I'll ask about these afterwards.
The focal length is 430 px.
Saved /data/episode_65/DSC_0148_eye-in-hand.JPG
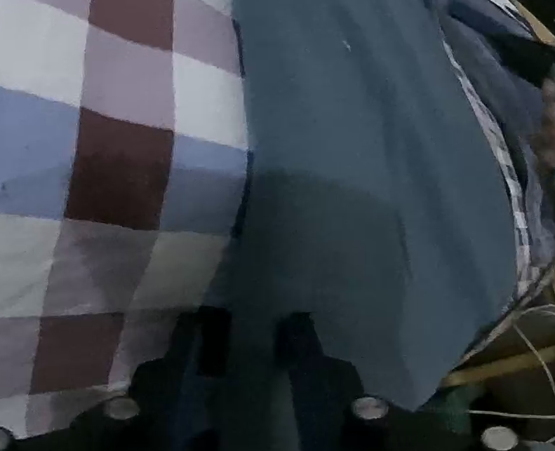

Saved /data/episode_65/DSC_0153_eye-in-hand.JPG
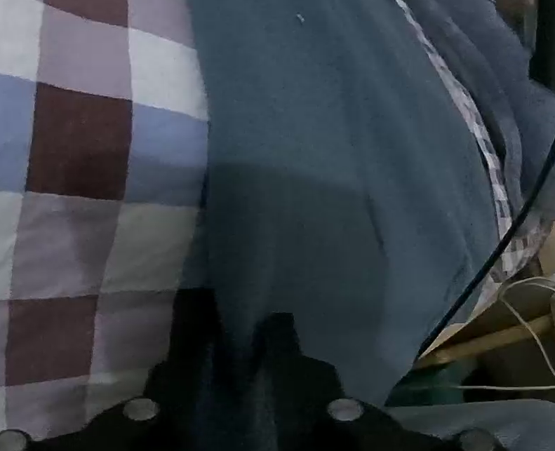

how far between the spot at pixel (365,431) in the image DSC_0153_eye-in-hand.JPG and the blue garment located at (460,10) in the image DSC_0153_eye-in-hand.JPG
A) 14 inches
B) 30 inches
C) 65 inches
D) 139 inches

B)

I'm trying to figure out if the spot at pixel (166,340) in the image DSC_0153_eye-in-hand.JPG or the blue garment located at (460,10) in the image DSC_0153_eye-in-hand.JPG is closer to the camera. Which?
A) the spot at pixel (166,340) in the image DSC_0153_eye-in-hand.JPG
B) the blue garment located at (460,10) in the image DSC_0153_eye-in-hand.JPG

A)

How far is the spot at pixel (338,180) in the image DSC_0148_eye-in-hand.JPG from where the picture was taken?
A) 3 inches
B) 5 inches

B)

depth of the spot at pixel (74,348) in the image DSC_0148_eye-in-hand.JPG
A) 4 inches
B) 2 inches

A)

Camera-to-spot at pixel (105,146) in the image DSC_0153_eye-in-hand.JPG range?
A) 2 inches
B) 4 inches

B)

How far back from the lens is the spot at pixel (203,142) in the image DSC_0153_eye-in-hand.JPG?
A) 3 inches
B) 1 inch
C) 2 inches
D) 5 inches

D)

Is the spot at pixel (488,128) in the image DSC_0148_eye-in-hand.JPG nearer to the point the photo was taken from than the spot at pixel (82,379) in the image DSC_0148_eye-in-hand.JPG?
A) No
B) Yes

A)

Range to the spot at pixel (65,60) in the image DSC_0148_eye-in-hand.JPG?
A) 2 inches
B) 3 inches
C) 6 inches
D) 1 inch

B)

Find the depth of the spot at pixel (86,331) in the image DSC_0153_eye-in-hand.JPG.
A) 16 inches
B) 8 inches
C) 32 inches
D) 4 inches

D)

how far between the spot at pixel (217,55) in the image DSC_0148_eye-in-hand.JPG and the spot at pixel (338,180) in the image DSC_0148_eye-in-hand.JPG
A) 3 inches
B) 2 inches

B)

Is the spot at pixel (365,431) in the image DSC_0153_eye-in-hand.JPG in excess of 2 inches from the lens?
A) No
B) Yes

B)

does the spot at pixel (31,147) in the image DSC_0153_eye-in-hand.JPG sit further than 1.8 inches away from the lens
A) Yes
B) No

A)

